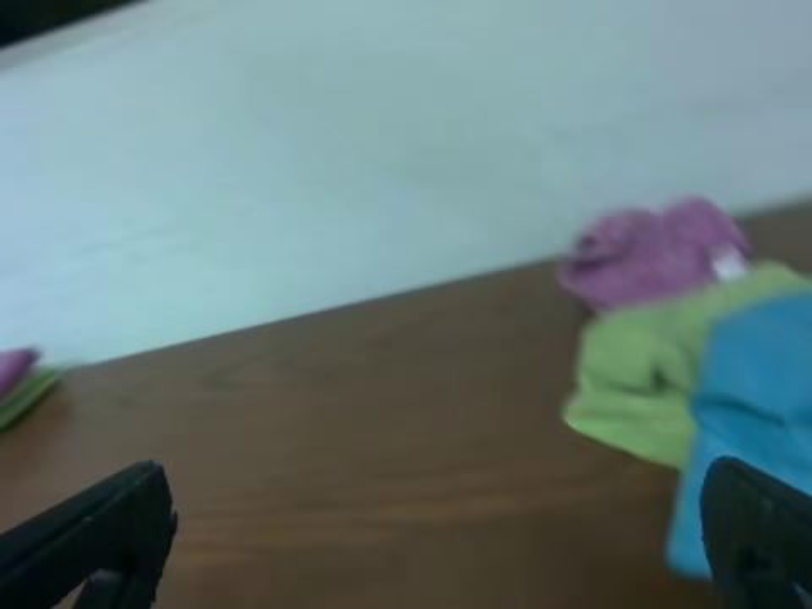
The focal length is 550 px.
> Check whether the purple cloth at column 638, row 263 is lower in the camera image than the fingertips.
No
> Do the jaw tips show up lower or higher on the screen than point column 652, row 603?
Higher
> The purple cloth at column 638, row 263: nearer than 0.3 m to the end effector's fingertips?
No
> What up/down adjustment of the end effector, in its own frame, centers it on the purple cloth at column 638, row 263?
Down 0.102 m
